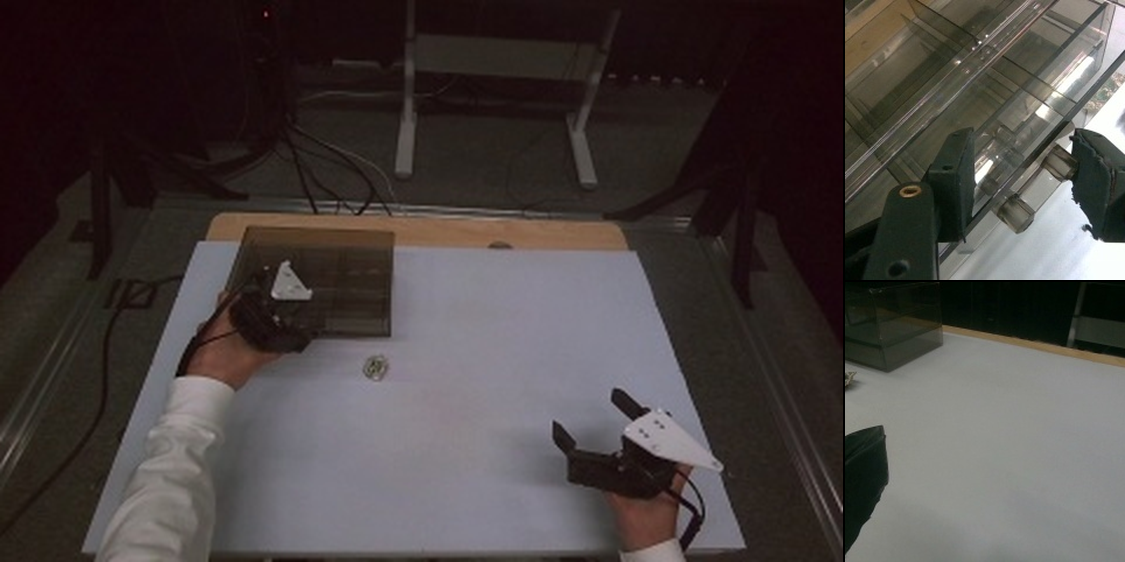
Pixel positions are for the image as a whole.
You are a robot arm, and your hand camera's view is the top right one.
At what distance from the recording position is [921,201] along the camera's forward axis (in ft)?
0.223

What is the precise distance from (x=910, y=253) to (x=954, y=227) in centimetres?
2.5

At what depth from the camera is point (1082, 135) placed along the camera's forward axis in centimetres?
9.3

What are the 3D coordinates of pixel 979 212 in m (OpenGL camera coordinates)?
(-0.002, -0.024, -0.084)

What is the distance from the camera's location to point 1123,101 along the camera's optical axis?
187mm

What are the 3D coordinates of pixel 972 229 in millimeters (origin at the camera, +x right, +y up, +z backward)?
(-4, -29, -84)

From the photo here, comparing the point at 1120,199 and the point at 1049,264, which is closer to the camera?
the point at 1120,199

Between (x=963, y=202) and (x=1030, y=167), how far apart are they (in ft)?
0.084

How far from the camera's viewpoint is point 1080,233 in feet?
0.531

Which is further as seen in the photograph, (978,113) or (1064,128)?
(978,113)

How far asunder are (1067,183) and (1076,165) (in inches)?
3.60

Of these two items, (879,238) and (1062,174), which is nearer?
(879,238)

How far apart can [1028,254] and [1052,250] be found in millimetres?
16

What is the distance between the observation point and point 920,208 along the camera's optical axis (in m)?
0.065

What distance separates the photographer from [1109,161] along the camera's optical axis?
75 millimetres

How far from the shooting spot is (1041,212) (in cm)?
17.3

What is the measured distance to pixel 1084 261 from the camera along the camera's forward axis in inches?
6.12
